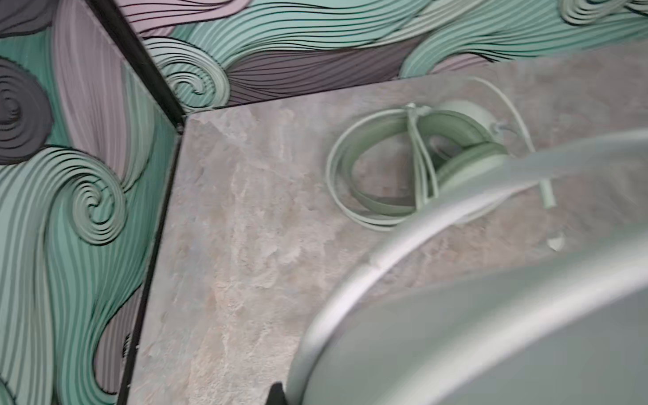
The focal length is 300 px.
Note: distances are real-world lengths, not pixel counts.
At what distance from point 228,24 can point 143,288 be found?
0.44 m

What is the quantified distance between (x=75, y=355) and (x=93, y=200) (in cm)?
20.0

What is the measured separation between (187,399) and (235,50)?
52.2 centimetres

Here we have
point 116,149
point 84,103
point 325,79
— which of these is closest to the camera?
point 84,103

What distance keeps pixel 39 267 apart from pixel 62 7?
330 mm

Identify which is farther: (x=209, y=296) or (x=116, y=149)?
(x=116, y=149)

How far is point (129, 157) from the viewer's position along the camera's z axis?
1.591 ft

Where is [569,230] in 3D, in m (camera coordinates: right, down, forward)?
(0.304, 0.035, 0.409)

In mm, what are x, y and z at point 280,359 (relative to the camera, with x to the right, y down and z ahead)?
(-56, 187, 363)

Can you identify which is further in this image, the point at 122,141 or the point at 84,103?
the point at 122,141

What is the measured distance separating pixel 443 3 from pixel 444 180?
30.0cm

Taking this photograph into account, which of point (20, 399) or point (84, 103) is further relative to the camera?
point (84, 103)

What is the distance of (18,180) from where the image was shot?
0.31 meters

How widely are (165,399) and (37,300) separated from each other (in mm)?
191

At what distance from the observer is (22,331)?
289 mm

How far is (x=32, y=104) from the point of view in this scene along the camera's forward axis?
331 millimetres

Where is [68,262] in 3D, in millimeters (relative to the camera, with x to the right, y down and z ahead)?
(-337, 74, 354)

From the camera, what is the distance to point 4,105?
30.0 centimetres

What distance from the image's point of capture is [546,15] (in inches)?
20.92

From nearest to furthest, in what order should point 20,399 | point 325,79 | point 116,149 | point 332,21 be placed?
1. point 20,399
2. point 116,149
3. point 332,21
4. point 325,79

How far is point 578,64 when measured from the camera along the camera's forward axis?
1.767 ft

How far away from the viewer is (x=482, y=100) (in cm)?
52.6

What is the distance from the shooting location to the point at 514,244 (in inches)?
16.01
